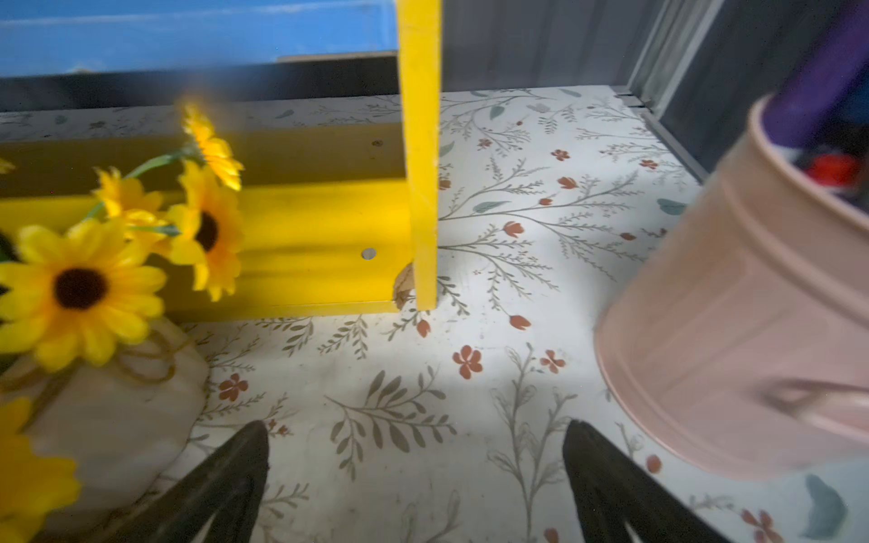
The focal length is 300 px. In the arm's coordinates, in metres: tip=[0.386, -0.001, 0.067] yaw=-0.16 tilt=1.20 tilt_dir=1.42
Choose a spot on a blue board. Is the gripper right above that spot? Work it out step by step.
Blue board: pixel (231, 32)
Spot straight below the gripper: (424, 477)
Offset right in the picture ~ -0.054 m
Offset up in the picture ~ 0.075 m
Picture right, in the arm's axes = (cos(yaw), sin(yaw)) = (cos(-0.16), sin(-0.16)) = (0.987, -0.159)
Picture up, in the arm's axes = (-sin(yaw), cos(yaw)) = (0.159, 0.987)
Move = offset right * picture right + offset up * picture up = -0.054 * (0.987, -0.159) + 0.075 * (0.159, 0.987) = (-0.041, 0.083) m
Target = tip + move = (0.386, -0.001) + (-0.041, 0.083) = (0.345, 0.082) m
Distance to move = sqrt((-0.041)**2 + 0.083**2) = 0.093 m
Lined up (within 0.02 m)? 0.093 >= 0.02, so no
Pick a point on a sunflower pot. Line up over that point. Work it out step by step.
Sunflower pot: pixel (113, 417)
Spot straight below the gripper: (424, 477)
Offset right in the picture ~ -0.113 m
Offset up in the picture ~ 0.009 m
Picture right, in the arm's axes = (cos(yaw), sin(yaw)) = (cos(-0.16), sin(-0.16)) = (0.987, -0.159)
Picture up, in the arm's axes = (-sin(yaw), cos(yaw)) = (0.159, 0.987)
Move = offset right * picture right + offset up * picture up = -0.113 * (0.987, -0.159) + 0.009 * (0.159, 0.987) = (-0.110, 0.027) m
Target = tip + move = (0.386, -0.001) + (-0.110, 0.027) = (0.276, 0.026) m
Distance to move = sqrt((-0.110)**2 + 0.027**2) = 0.113 m
Lined up before moving (within 0.02 m)? 0.113 >= 0.02, so no
